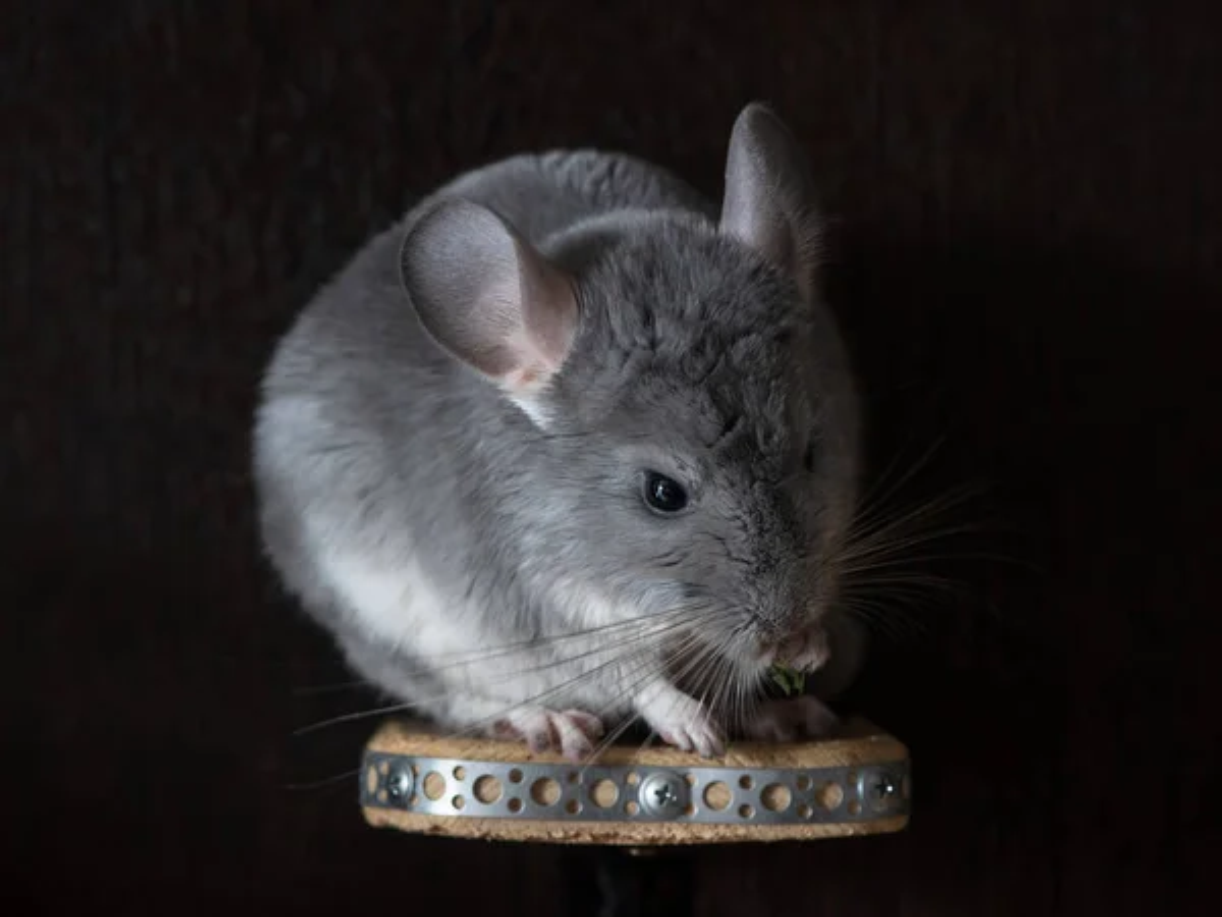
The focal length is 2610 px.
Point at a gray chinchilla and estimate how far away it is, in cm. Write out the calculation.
Location: (573, 453)
Edges: (390, 691), (805, 166)
Span in pixels = √((805 - 390)² + (691 - 166)²) = 669 px
True span ≈ 16.4 cm
Distance = focal length · true span / span in pixels = 2610 · 16.4 / 669 = 64.0 cm
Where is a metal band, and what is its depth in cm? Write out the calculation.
Location: (634, 793)
Edges: (361, 785), (911, 793)
Span in pixels = √((911 - 361)² + (793 - 785)²) = 550 px
True span ≈ 13.1 cm
Distance = focal length · true span / span in pixels = 2610 · 13.1 / 550 = 62.2 cm
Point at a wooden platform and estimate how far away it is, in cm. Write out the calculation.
Location: (638, 789)
Edges: (361, 789), (907, 789)
Span in pixels = 907 - 361 = 546 px
True span ≈ 13.1 cm
Distance = focal length · true span / span in pixels = 2610 · 13.1 / 546 = 62.6 cm
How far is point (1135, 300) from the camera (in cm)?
78.7
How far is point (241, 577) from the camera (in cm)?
77.8
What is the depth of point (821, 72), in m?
0.787
